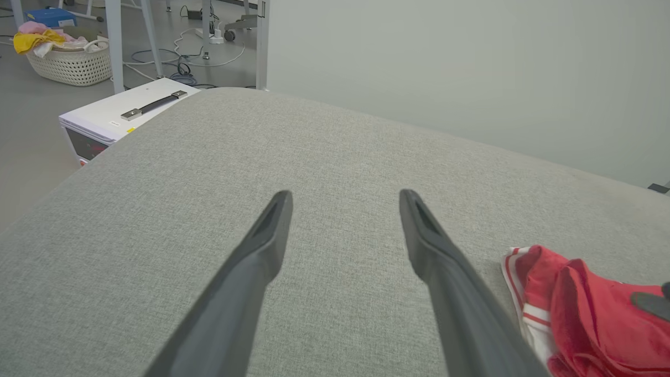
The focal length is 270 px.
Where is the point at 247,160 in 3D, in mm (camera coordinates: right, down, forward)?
(-104, -33, 321)

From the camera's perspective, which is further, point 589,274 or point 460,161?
point 460,161

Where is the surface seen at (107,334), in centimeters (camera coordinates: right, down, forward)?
(-15.3, 9.8, 17.7)

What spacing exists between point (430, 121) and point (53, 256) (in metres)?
0.743

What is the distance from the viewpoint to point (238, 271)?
72 mm

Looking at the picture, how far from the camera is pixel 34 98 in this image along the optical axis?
36.99 inches

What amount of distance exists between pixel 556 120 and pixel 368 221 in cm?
67.3

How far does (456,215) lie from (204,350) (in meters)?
0.306

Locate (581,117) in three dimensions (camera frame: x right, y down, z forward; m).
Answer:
(0.609, -0.175, 0.642)

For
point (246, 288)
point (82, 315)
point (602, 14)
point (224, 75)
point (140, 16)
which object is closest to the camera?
point (246, 288)

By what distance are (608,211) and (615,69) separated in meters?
0.407

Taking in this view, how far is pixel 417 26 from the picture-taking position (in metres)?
0.585

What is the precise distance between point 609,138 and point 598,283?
26.84 inches

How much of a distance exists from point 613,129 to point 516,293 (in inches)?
28.06

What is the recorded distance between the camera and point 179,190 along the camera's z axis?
27.2cm

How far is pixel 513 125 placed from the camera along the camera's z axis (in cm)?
68.8

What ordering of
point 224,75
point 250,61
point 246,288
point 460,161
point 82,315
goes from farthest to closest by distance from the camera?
point 250,61
point 224,75
point 460,161
point 82,315
point 246,288

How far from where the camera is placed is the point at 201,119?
380mm

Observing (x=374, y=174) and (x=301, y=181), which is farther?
(x=374, y=174)

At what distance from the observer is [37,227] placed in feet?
0.735

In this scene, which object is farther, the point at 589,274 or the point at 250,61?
the point at 250,61

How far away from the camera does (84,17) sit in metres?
1.602

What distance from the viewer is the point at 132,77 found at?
116.3cm
